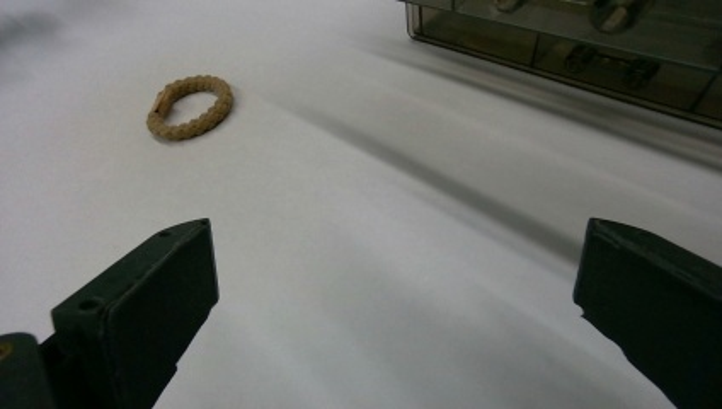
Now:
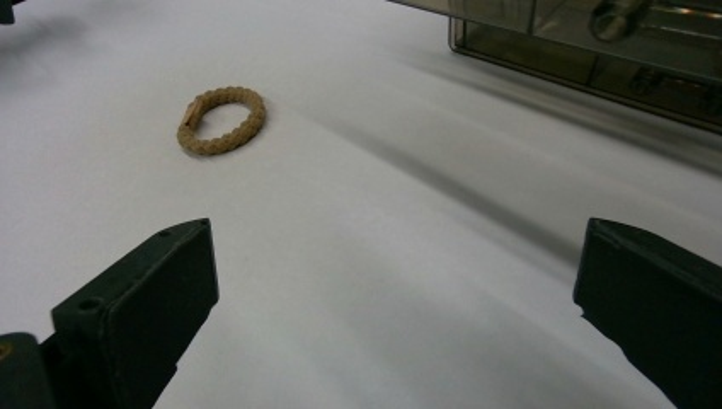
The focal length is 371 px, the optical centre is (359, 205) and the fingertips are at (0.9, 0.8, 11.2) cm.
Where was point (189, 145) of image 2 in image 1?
[158, 131]
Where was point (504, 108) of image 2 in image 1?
[458, 89]
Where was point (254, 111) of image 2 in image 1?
[221, 97]
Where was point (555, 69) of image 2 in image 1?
[504, 52]
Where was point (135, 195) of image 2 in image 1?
[106, 180]
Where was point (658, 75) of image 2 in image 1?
[589, 54]
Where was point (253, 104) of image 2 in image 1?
[220, 91]
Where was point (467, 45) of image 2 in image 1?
[424, 32]
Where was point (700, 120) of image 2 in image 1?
[626, 94]
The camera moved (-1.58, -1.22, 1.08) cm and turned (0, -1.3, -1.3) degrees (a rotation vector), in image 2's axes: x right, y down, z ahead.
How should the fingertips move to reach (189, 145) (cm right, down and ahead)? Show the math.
Match in image 1: (158, 131)
Lens distortion: small
Corrected for the turn = (158, 131) rotated by (0, 1.3, 1.3) degrees = (170, 127)
Disparity in x = 170 - 189 = -19 px
Pixels from centre = 170 - 359 = -189 px
Depth = (focal length * move right - pixels from centre * move ahead) / disparity = (371 * (-1.58) - (-189) * 1.08) / (-19) = (-586.18 - (-204.12)) / (-19) = -382.06 / (-19) = 20.1 cm
Right of the camera = (x - centre x) * depth / focal length = (189 - 359) * 20.1 / 371 = -9.2 cm
Down from the camera = (y - centre y) * depth / focal length = (145 - 205) * 20.1 / 371 = -3.3 cm
Offset = (right, down, depth) - fingertips = (-9.2, -3.3, 20.1) - (0.9, 0.8, 11.2) = (-10.1, -4.1, 8.9) cm
Between the fingers? no
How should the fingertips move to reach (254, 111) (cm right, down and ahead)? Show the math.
Match in image 1: (221, 97)
Lens distortion: small
Corrected for the turn = (221, 97) rotated by (0, 1.3, 1.3) degrees = (233, 95)
Disparity in x = 233 - 254 = -21 px
Pixels from centre = 233 - 359 = -126 px
Depth = (focal length * move right - pixels from centre * move ahead) / disparity = (371 * (-1.58) - (-126) * 1.08) / (-21) = (-586.18 - (-136.08)) / (-21) = -450.1 / (-21) = 21.4 cm
Right of the camera = (x - centre x) * depth / focal length = (254 - 359) * 21.4 / 371 = -6.1 cm
Down from the camera = (y - centre y) * depth / focal length = (111 - 205) * 21.4 / 371 = -5.4 cm
Offset = (right, down, depth) - fingertips = (-6.1, -5.4, 21.4) - (0.9, 0.8, 11.2) = (-7.0, -6.2, 10.2) cm
Between the fingers? no
